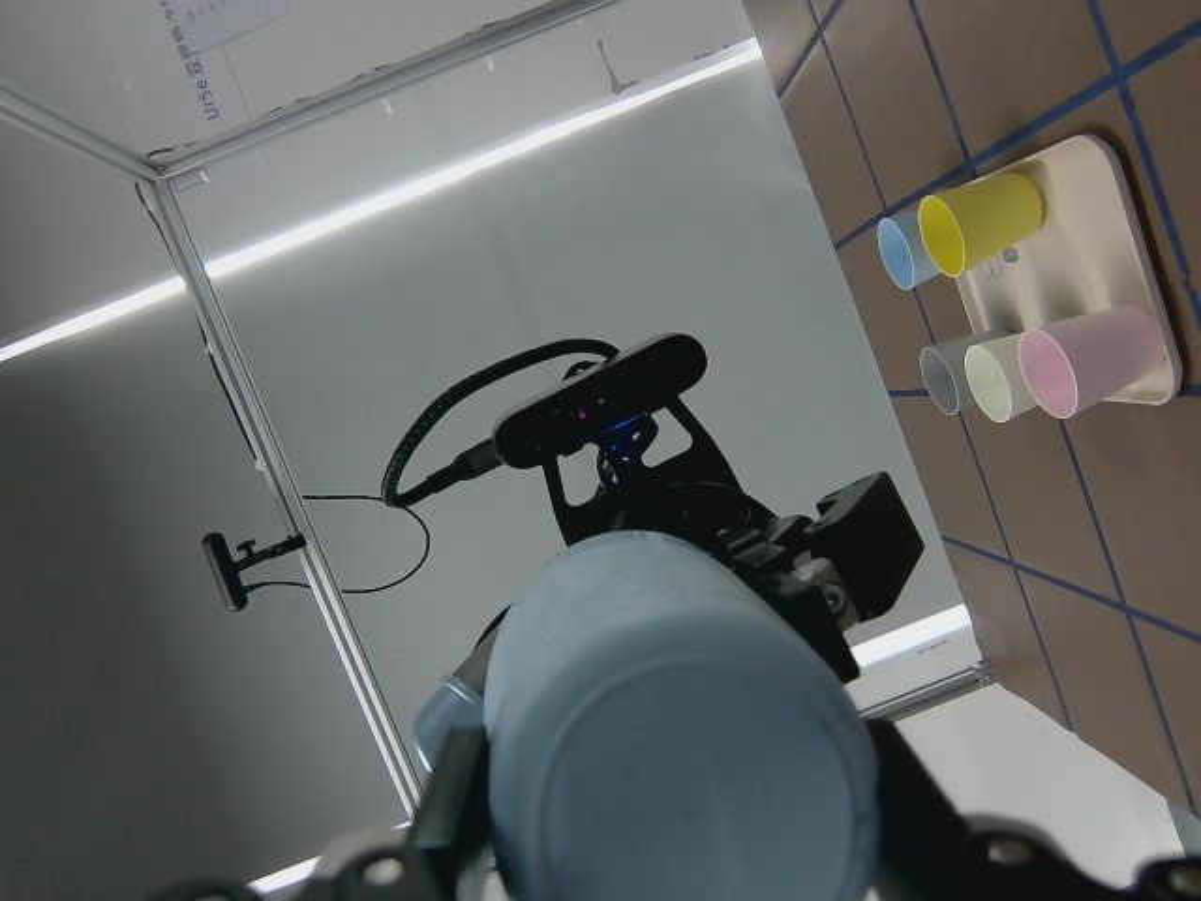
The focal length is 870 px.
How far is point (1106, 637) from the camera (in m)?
0.944
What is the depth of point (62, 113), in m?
1.072
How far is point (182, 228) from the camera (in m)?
1.323
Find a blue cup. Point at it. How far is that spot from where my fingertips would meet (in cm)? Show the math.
Where the fingertips would meet: pixel (668, 764), depth ≈ 16.0 cm
Blue cup: pixel (911, 267), depth ≈ 88.4 cm
Ahead = object depth - fingertip depth = 88.4 - 16.0 = 72.4 cm
Right of the fingertips ≈ 29.9 cm
Down from the fingertips ≈ -24.3 cm
Straight-line distance = √(ahead² + right² + down²) = √(72.4² + 29.9² + (-24.3)²) = 82.0 cm
